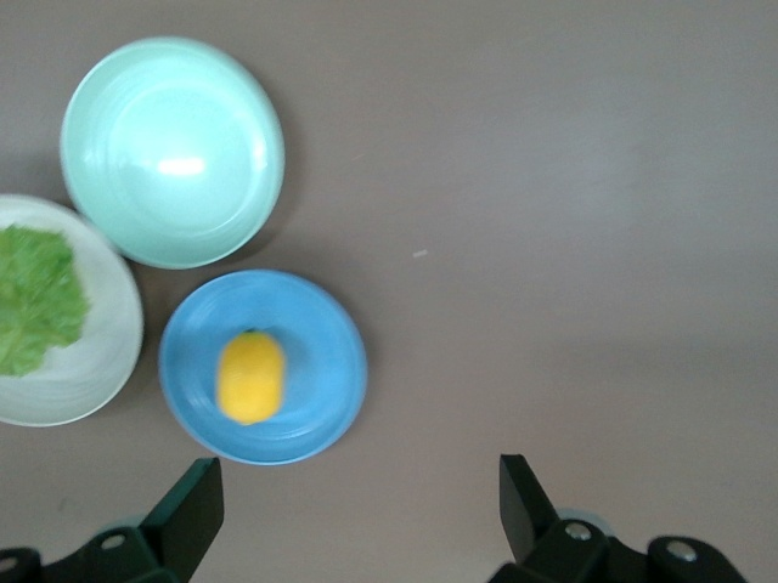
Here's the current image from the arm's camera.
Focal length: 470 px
How much farther forward along the tool axis is the blue plate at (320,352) than the fingertips? No need to be exact. Answer: 30 cm
How much farther forward along the tool axis is the lemon than the fingertips? No need to be exact. Answer: 25 cm
need to line the fingers up with the lemon, which way, left or right? Answer: left
